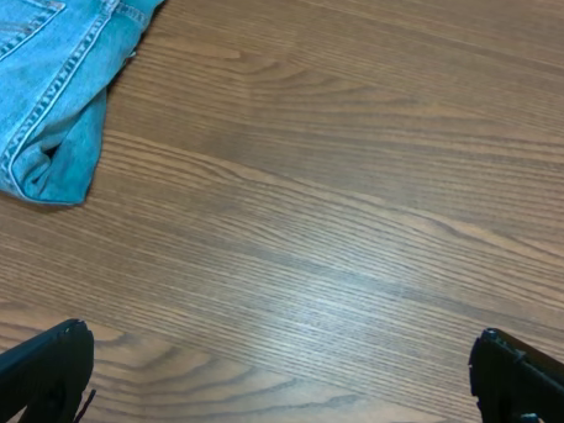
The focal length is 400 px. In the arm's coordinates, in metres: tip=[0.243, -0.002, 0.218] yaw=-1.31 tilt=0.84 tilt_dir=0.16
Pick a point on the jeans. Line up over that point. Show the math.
Jeans: at (10, 47)
Spot straight below the gripper: (250, 356)
Gap right in the image ~ -0.212 m
Gap up in the image ~ 0.240 m
Image right, in the arm's axes = (cos(yaw), sin(yaw)) = (cos(-1.31), sin(-1.31)) = (0.258, -0.966)
Image up, in the arm's axes = (-sin(yaw), cos(yaw)) = (0.966, 0.258)
Move = gap right * image right + gap up * image up = -0.212 * (0.258, -0.966) + 0.240 * (0.966, 0.258) = (0.177, 0.267) m
Goal = tip + move = (0.243, -0.002) + (0.177, 0.267) = (0.420, 0.265) m
Length of the move = sqrt(0.177**2 + 0.267**2) = 0.320 m
Lined up before moving (within 0.02 m)? 0.320 >= 0.02, so no
